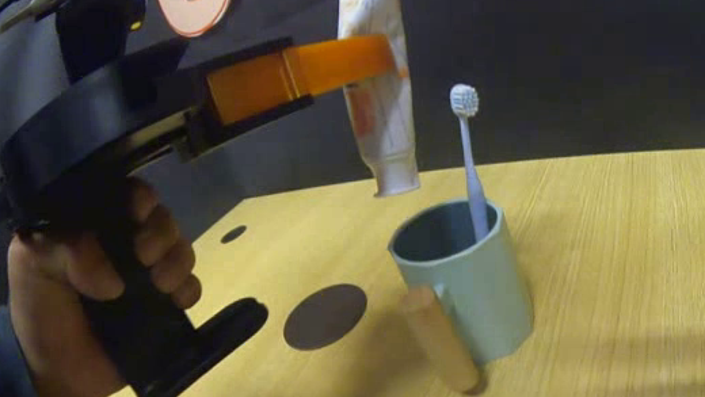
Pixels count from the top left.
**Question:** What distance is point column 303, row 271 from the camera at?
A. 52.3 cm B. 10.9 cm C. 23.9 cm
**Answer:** A. 52.3 cm

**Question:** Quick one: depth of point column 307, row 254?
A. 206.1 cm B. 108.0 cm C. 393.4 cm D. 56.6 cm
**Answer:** D. 56.6 cm

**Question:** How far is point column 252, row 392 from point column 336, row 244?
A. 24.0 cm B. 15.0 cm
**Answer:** A. 24.0 cm

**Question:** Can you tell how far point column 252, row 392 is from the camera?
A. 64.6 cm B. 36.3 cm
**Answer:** B. 36.3 cm

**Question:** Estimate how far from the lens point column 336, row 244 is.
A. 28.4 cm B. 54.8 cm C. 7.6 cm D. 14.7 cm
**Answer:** B. 54.8 cm

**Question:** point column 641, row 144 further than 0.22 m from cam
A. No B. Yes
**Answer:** B. Yes

